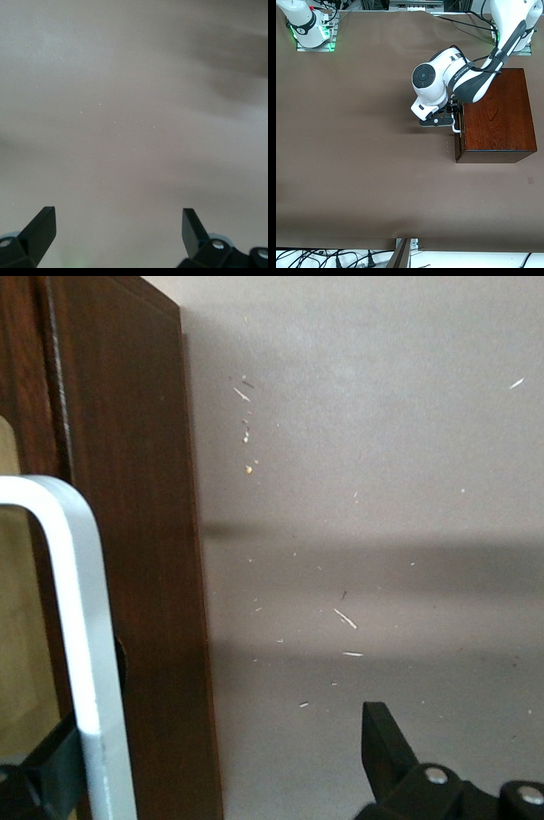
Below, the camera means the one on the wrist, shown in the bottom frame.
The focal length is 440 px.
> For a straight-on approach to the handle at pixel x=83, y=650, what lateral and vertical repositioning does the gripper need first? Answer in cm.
left by 4, then up by 4
